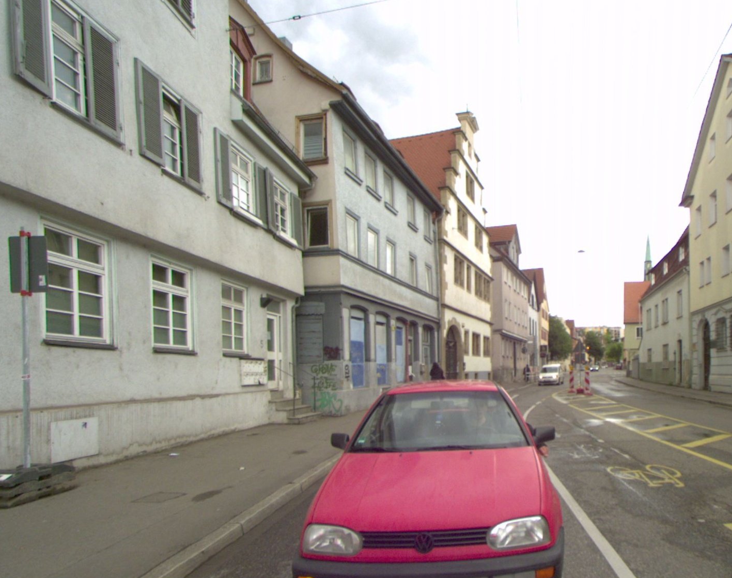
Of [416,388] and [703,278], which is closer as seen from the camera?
[416,388]

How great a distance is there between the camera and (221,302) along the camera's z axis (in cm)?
1153

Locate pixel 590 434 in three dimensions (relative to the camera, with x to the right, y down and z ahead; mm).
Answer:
(5275, 3352, 9906)

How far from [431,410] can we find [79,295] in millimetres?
6399

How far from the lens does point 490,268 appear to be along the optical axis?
1319 inches

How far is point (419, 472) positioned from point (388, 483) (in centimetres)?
26

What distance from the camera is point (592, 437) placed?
9344mm

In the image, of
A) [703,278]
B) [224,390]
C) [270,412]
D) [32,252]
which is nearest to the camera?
[32,252]

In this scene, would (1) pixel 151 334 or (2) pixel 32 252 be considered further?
(1) pixel 151 334

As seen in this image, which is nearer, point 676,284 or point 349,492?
point 349,492

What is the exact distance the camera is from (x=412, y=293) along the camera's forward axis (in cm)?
2064

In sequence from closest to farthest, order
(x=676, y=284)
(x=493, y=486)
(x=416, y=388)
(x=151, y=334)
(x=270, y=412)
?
(x=493, y=486) → (x=151, y=334) → (x=270, y=412) → (x=416, y=388) → (x=676, y=284)

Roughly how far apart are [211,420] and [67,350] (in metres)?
3.22

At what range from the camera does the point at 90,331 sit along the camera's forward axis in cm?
822

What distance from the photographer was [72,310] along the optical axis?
8021 mm

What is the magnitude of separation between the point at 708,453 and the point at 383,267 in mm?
13081

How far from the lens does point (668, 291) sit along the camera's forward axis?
1138 inches

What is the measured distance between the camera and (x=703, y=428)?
9.81 m

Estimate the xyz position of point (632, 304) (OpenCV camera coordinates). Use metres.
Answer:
(34.43, 1.32, 55.55)

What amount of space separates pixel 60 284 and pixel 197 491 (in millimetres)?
3583

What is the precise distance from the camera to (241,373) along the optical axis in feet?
38.2

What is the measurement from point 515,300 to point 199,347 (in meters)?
34.0

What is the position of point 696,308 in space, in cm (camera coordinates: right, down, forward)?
(1813, 68, 2269)
